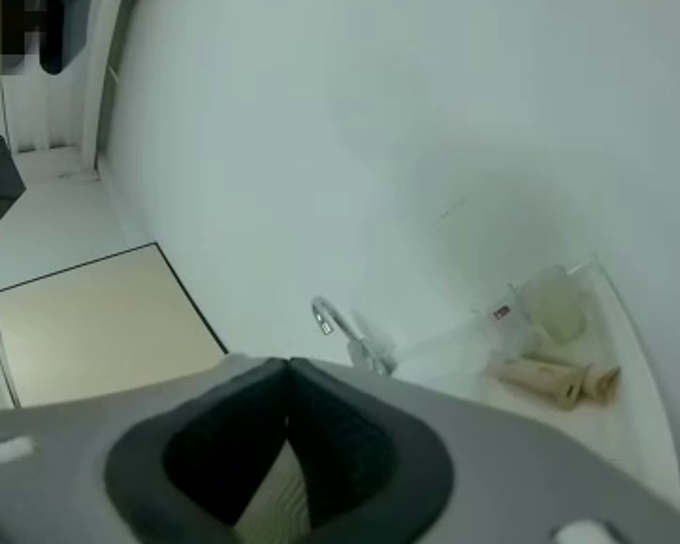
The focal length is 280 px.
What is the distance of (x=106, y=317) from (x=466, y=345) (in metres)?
1.356

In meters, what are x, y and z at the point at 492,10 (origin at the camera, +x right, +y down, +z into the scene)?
(0.273, -0.405, 0.326)

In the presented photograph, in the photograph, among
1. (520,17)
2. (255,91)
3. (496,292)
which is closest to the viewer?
(520,17)

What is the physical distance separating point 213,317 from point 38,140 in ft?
5.547

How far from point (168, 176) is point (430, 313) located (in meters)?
1.115

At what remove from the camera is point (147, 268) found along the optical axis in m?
1.233

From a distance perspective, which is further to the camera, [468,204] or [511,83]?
[468,204]

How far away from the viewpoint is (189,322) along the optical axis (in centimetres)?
121.5

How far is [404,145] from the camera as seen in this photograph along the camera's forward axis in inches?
20.26

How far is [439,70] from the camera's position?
1.374 ft

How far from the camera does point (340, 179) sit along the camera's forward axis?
2.020 ft

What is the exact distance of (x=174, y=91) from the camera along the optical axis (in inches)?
32.03

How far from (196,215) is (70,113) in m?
1.314

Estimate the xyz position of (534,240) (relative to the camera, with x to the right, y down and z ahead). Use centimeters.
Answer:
(34.1, -4.4, 46.2)

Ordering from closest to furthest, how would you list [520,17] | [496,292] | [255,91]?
[520,17]
[496,292]
[255,91]

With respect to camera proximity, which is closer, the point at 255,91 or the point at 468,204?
the point at 468,204

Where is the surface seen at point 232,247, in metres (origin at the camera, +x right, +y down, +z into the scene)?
(-0.366, -0.077, 0.927)

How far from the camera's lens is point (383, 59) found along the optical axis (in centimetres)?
45.5

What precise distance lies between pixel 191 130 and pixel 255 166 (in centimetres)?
36.6

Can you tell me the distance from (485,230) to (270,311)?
2.256ft

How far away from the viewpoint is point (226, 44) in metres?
0.614

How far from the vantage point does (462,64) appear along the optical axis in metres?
0.397

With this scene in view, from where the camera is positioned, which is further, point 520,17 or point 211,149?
point 211,149
